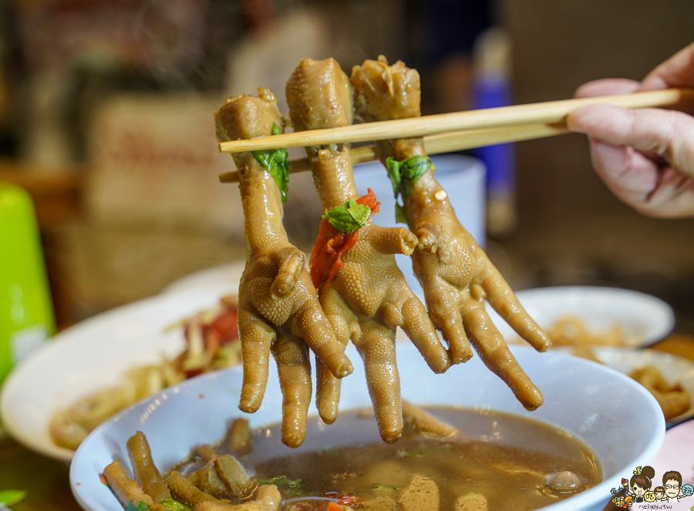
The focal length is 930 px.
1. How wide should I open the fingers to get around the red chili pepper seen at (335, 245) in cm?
1.1 cm
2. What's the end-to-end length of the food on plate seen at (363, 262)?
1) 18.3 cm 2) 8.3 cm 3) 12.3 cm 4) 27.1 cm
3) 12.3 cm
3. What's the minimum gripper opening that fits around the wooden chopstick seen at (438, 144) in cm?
0.7 cm
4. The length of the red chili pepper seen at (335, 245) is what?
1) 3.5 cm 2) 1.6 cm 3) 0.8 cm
1) 3.5 cm
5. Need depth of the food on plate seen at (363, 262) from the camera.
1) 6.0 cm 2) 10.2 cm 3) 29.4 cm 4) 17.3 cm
3) 29.4 cm
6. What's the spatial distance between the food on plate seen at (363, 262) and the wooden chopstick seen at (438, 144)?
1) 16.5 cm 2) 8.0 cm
2) 8.0 cm
